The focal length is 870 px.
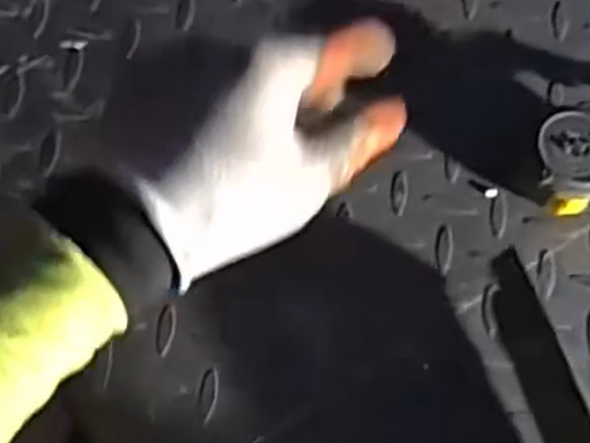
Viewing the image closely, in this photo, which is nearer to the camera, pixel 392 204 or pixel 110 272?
pixel 110 272

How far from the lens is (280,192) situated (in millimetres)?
364

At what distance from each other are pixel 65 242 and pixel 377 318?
21.8 centimetres

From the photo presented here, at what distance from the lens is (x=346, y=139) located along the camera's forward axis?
1.263 ft

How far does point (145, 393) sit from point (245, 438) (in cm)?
5.9

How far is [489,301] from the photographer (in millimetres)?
512

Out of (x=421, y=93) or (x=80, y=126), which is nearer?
(x=80, y=126)

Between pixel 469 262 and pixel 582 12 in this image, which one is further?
pixel 582 12

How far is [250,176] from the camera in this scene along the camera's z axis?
13.94 inches

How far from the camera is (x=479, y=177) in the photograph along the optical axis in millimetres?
552

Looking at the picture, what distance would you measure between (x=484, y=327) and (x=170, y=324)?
17.7cm

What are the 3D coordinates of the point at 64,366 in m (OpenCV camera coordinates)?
(-0.094, 0.059, 0.343)

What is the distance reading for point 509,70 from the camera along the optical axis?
591 millimetres

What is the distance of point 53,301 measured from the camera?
12.86 inches

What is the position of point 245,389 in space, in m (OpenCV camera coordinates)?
(-0.028, 0.093, 0.476)

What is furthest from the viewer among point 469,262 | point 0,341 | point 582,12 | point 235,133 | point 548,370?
point 582,12

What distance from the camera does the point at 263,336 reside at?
1.590 feet

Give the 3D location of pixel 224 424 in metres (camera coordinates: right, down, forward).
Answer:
(-0.038, 0.110, 0.462)

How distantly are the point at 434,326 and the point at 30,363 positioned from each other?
0.842 feet

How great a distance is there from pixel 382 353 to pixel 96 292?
8.36 inches

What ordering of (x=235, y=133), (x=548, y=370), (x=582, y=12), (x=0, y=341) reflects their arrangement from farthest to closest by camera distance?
(x=582, y=12)
(x=548, y=370)
(x=235, y=133)
(x=0, y=341)

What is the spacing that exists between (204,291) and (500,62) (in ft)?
0.828

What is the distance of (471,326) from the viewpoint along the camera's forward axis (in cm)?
50.8
